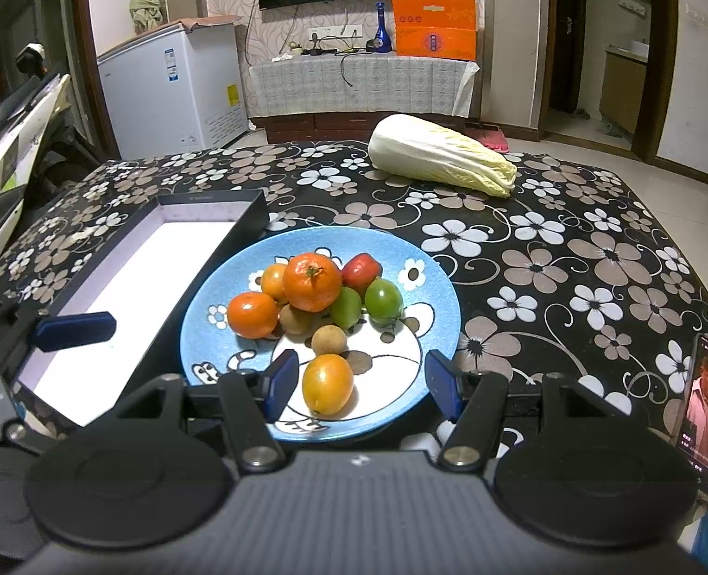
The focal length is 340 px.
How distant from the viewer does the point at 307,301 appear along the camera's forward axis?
237mm

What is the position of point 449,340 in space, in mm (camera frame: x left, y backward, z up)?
(-62, -219, -35)

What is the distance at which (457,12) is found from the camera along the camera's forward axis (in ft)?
3.879

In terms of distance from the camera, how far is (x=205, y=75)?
62.73 inches

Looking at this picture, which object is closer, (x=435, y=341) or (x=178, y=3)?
(x=435, y=341)

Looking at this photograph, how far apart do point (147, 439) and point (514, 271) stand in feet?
1.073

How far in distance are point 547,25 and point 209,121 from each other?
2.130 metres

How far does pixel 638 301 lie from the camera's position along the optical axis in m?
0.263

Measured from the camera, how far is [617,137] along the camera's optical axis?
205.0 cm

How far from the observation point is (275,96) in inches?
66.91

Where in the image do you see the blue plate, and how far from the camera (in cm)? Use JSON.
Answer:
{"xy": [431, 275], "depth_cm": 27.1}

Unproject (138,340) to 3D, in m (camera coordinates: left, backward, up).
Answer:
(0.198, -0.270, -0.050)

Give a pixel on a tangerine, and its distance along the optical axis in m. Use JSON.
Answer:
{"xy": [311, 280], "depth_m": 0.230}

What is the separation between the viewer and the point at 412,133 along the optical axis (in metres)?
0.414

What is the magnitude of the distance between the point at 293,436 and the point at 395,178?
1.275 ft

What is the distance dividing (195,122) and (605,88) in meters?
3.501

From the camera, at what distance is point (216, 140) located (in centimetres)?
187.2

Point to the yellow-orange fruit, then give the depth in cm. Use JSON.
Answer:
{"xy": [327, 382], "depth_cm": 20.2}

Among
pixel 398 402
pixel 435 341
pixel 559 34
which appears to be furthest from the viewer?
pixel 559 34

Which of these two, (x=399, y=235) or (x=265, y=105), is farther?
(x=265, y=105)
